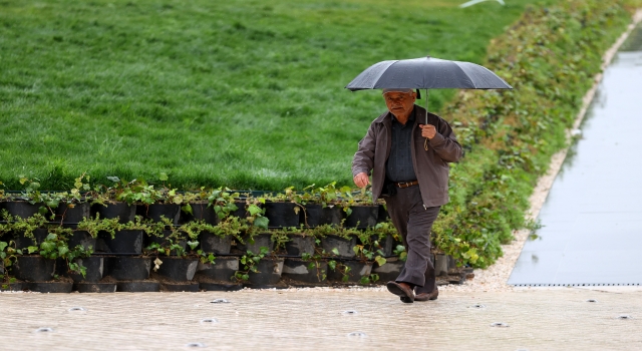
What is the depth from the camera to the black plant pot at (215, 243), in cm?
1482.0
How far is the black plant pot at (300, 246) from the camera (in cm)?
1518.7
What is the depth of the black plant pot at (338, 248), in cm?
1532.8
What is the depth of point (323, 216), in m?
15.312
